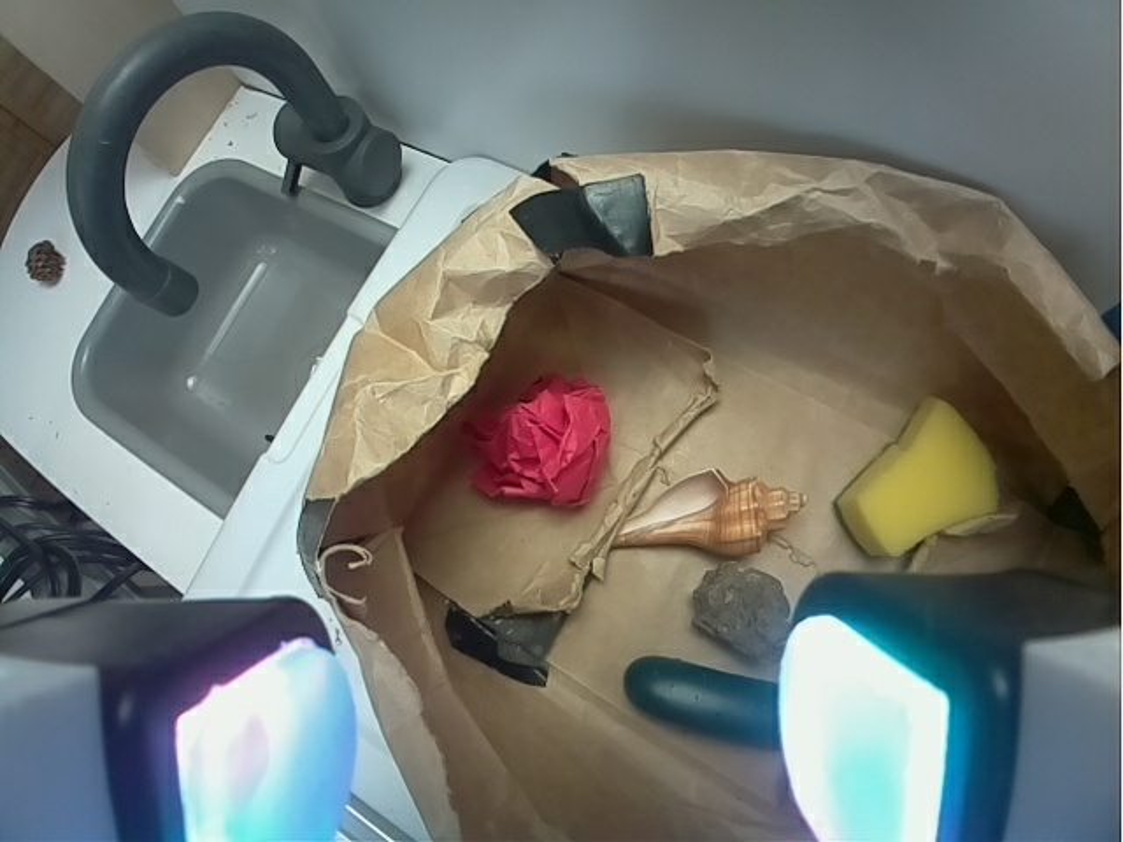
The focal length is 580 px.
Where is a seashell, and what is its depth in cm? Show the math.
Position in the image: (718, 516)
Edge pixels: (706, 552), (713, 471)
Size in pixels = sqrt((713 - 706)**2 + (552 - 471)**2) = 81 px
Actual size ~ 3.1 cm
Distance from the camera = focal length * actual size / size in pixels = 580 * 3.1 / 81 = 22.2 cm
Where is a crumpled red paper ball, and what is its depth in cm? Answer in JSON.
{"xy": [541, 441], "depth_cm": 21.3}
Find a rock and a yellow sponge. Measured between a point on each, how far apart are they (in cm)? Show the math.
Rock: at (741, 607), depth ~ 20.7 cm
Yellow sponge: at (922, 479), depth ~ 20.4 cm
Difference in the image plane ~ 8.1 cm
Depth difference = 20.7 - 20.4 = 0.3 cm
Total distance = sqrt(difference in the image plane**2 + depth difference**2) = sqrt(8.1**2 + 0.3**2) = 8.1 cm
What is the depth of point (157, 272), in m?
0.242
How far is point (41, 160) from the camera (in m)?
0.403
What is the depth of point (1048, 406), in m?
0.170
